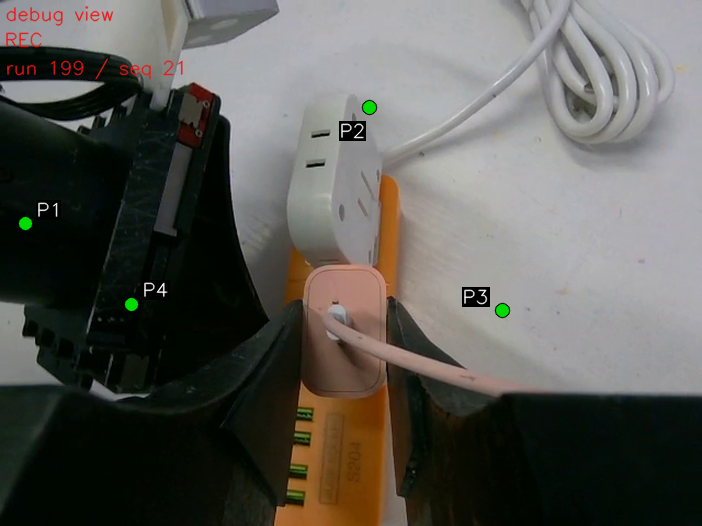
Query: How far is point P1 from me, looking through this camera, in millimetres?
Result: 104 millimeters
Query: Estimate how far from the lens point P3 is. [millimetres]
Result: 198 millimeters
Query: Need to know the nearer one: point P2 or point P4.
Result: point P4
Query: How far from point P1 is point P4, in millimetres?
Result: 32 millimeters
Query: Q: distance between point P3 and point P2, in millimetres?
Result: 130 millimeters
